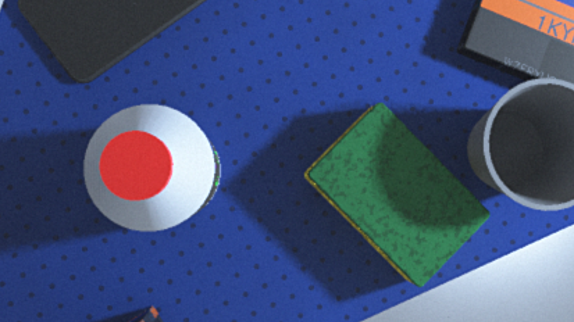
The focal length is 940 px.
Which of the cup near x=542, y=145 or point x=206, y=186 is the shorter distance from the camera? Answer: point x=206, y=186
depth of point x=476, y=279
[m] A rough figure will do. Answer: 1.35
Which of point x=400, y=172 or point x=566, y=247 is the shorter distance from the camera? Answer: point x=400, y=172
Give me the direct distance from point x=400, y=172 to the cup near x=542, y=145. [m] A rough figure will do. Answer: 0.11
